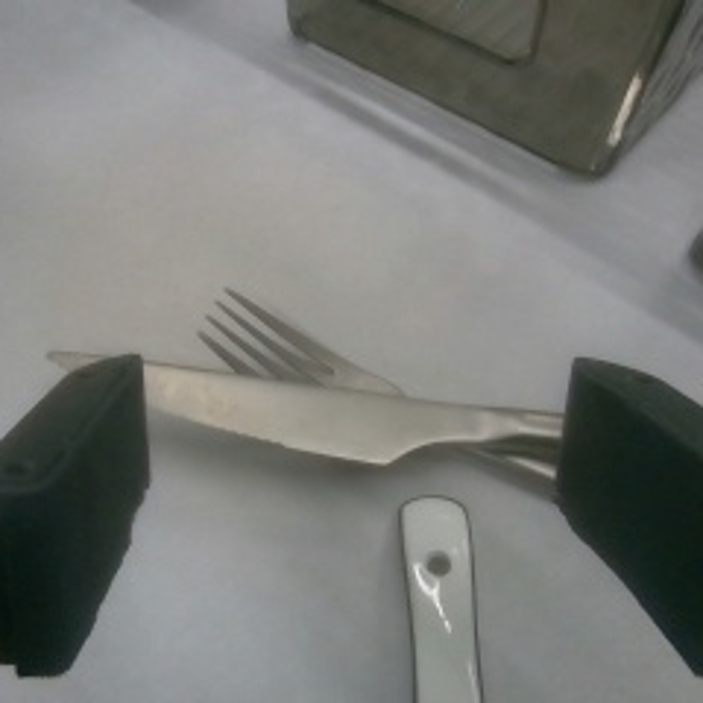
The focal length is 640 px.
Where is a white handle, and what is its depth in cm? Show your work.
Location: (437, 584)
Opposite edges: (413, 603), (474, 598)
Size in the image = √((474 - 413)² + (603 - 598)²) = 61 px
Actual size ≈ 1.4 cm
Distance = focal length × actual size / size in the image = 640 × 1.4 / 61 = 14.7 cm
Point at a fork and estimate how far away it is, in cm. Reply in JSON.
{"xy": [276, 344], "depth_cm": 19.9}
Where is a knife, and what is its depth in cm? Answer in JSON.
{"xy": [320, 420], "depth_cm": 16.7}
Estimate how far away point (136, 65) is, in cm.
27.7
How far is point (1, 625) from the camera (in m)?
0.07
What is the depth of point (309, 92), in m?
0.26
